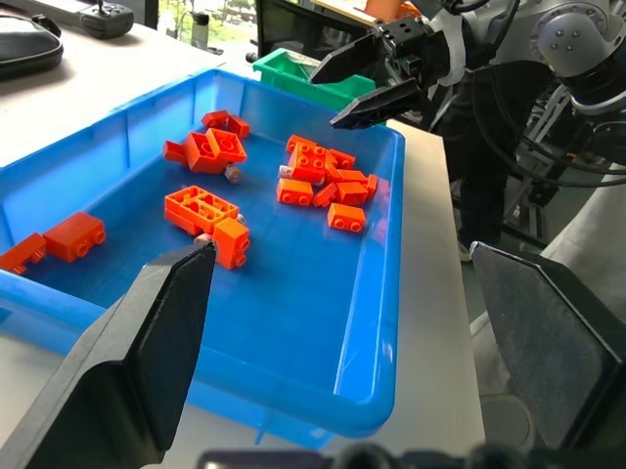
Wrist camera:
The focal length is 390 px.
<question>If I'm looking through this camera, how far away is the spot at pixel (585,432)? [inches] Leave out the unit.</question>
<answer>2.5</answer>
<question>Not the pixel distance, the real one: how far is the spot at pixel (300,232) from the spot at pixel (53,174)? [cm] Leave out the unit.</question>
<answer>18.3</answer>
